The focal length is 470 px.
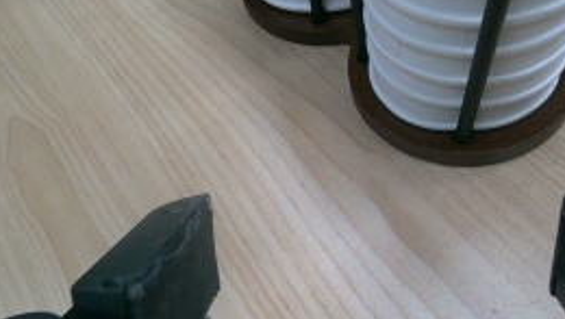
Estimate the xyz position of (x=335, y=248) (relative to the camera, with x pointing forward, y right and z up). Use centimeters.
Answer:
(19.1, 2.2, -3.6)

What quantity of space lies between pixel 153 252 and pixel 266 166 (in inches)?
5.81

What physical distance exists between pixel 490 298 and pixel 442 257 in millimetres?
24

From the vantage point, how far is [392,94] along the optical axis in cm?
19.9

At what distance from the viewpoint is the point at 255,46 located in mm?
267

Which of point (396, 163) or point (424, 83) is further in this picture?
point (396, 163)

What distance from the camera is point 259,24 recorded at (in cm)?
27.0

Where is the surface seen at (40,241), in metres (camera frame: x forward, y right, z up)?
(0.226, -0.108, -0.038)

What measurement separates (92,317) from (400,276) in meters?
0.135

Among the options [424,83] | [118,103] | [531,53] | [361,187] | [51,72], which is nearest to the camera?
[531,53]

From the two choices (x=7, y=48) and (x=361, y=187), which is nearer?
(x=361, y=187)

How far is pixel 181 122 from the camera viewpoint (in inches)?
9.74

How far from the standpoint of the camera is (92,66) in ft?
0.935

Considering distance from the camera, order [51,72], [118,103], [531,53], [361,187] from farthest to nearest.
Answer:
[51,72] → [118,103] → [361,187] → [531,53]

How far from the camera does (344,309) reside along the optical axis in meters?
0.176

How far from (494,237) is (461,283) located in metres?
0.024

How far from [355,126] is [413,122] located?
0.031 metres

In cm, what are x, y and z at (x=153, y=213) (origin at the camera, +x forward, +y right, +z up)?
(9.1, -2.4, -1.0)

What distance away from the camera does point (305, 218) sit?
0.202 meters

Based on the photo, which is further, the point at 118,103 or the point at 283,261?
the point at 118,103

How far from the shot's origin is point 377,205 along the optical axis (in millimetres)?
197

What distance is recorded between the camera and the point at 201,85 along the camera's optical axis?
25.9 cm

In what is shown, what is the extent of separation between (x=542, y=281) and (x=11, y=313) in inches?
8.47
